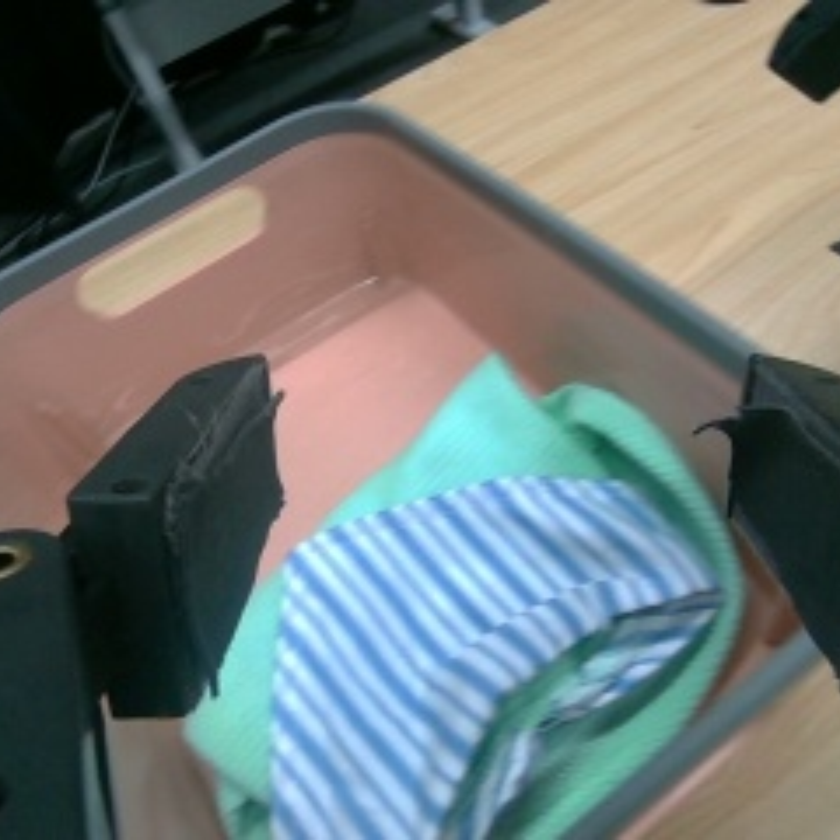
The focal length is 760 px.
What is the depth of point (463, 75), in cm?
48.0
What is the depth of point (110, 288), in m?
0.306
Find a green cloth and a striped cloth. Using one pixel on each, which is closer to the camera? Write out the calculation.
Green cloth: at (498, 435), depth: about 26.2 cm
Striped cloth: at (509, 568), depth: about 23.6 cm
Compare the depths: 23.6 < 26.2
Closer to the camera: striped cloth
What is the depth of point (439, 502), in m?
0.247
